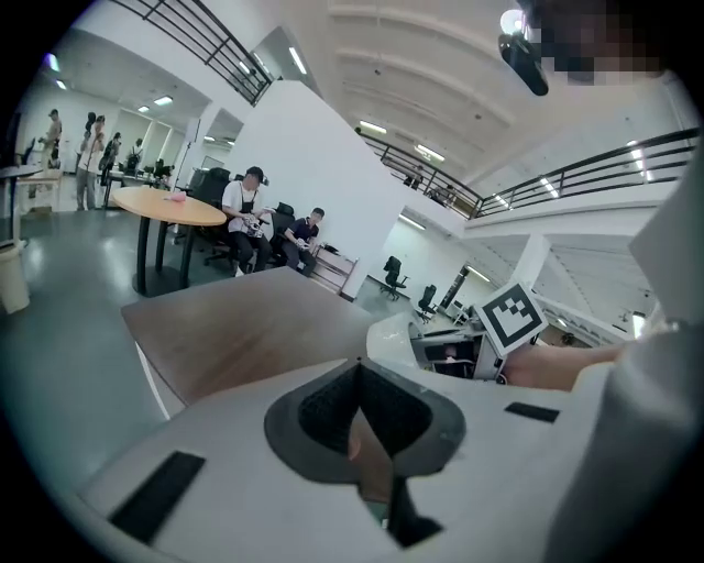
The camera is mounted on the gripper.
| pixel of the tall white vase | not found |
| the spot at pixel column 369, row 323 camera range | 0.8 metres |
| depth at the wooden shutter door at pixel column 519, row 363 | not found |
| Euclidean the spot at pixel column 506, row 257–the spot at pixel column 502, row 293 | 5.3 metres |
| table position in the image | column 243, row 331 |
